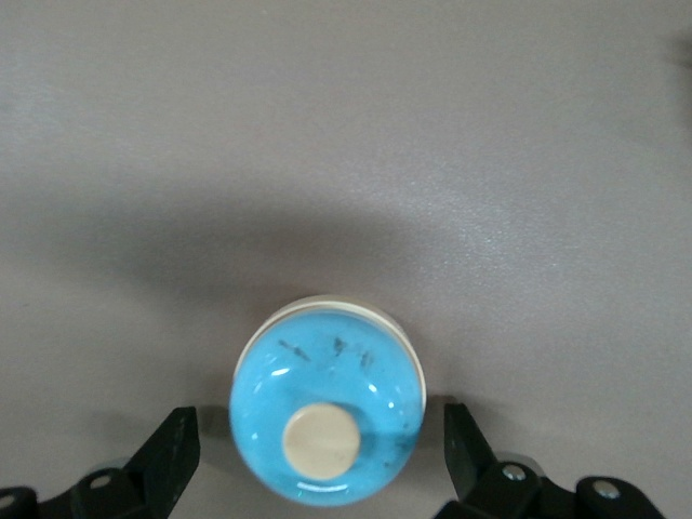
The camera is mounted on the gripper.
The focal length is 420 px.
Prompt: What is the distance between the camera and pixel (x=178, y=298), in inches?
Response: 5.7

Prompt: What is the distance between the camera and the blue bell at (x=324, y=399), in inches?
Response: 4.4

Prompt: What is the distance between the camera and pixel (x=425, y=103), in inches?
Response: 5.5

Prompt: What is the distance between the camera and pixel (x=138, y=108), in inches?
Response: 5.5

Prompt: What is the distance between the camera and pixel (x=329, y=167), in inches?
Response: 5.6

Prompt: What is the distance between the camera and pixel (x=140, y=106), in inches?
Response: 5.5

